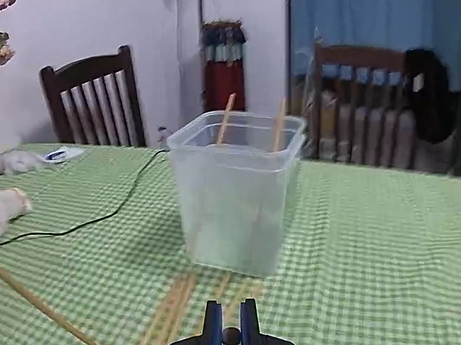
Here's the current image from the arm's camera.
true length of the container at 235,185 (cm)	22
the container at 235,185 width (cm)	14
the container at 235,185 observed depth (cm)	42
